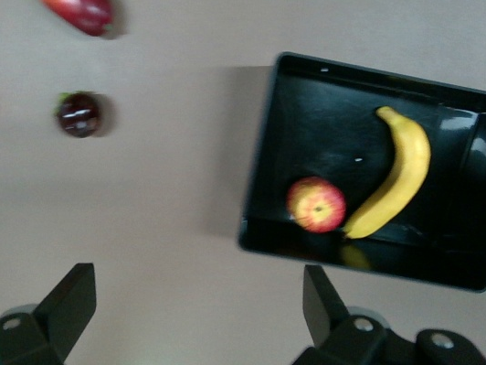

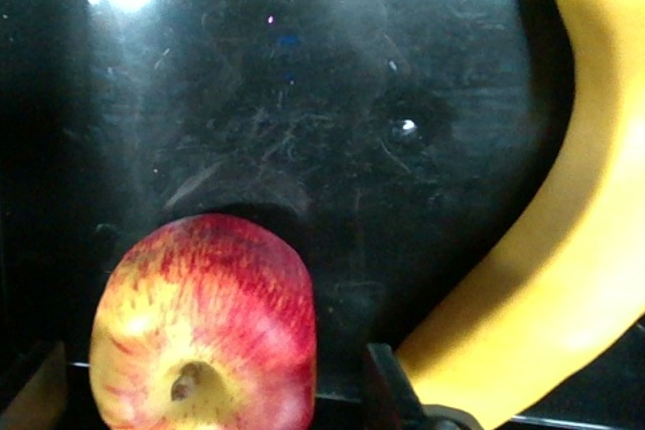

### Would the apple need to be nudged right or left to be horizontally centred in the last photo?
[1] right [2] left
1

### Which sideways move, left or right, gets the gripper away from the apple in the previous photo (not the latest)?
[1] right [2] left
2

